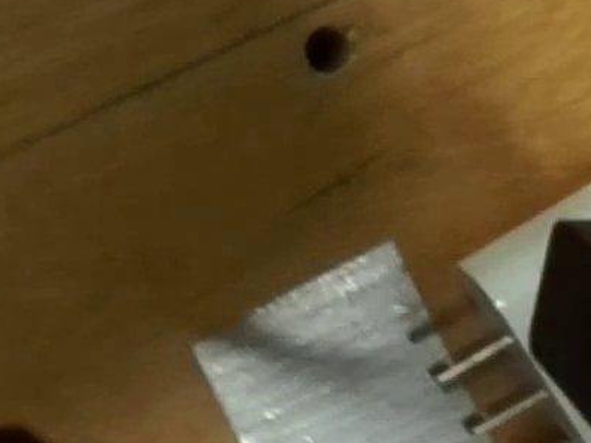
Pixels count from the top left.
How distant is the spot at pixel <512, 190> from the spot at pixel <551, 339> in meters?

Approx. 0.075 m.

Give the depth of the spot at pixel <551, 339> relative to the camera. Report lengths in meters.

Approx. 0.169 m.

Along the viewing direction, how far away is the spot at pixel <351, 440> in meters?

Approx. 0.247 m.

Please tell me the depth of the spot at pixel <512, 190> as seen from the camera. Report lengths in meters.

Approx. 0.240 m.

